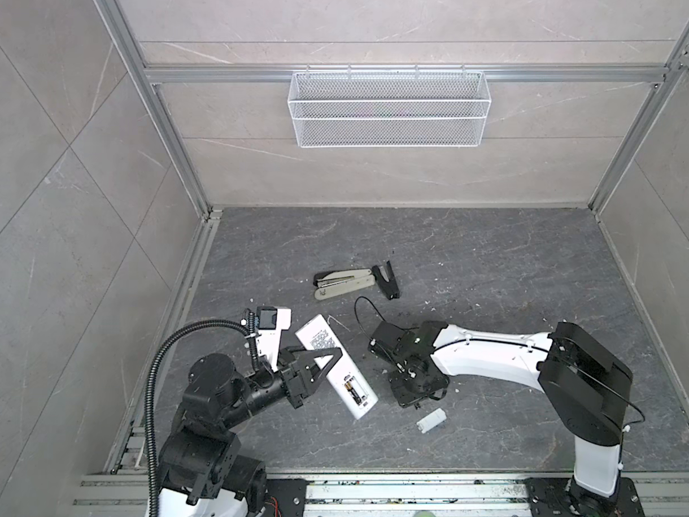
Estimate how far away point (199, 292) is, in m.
1.050
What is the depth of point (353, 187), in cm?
120.5
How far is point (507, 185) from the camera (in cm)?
121.1
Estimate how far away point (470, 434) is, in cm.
82.9
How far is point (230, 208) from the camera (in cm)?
122.7
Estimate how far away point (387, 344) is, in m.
0.715
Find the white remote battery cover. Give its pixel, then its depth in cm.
(433, 419), 84.6 cm
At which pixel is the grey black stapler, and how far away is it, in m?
(330, 283), 1.030 m
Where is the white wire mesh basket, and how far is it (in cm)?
(323, 114), 89.8 cm
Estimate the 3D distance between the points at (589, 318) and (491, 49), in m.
0.670
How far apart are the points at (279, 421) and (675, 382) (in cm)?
89.0
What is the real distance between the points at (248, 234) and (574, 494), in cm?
95.7
